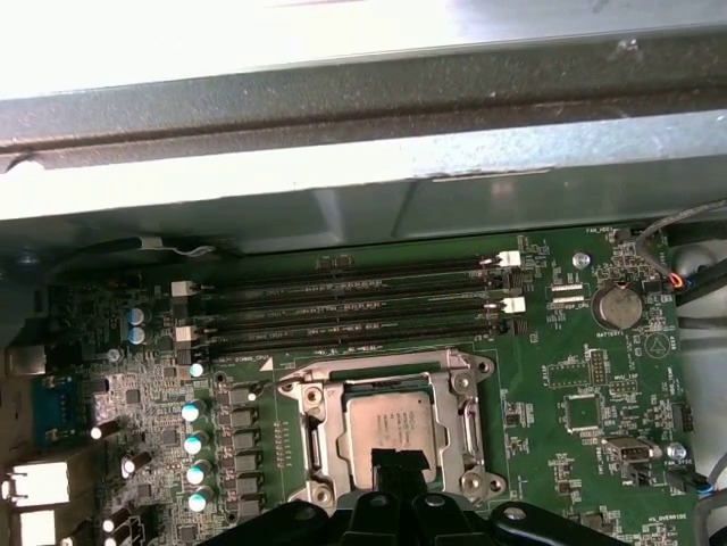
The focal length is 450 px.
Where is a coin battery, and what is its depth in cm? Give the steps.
Pixel: (619, 304)
Edges: (592, 307), (643, 307)
Size in the image = 643 - 592 = 51 px
Physical size ≈ 2.3 cm
Distance from the camera = focal length * physical size / size in the image = 450 * 2.3 / 51 = 20.3 cm
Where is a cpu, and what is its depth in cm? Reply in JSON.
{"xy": [391, 424], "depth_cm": 20.5}
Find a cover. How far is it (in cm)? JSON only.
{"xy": [448, 375], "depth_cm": 20.7}
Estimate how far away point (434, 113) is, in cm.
6.9
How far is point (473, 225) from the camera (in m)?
0.18
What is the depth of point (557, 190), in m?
0.14
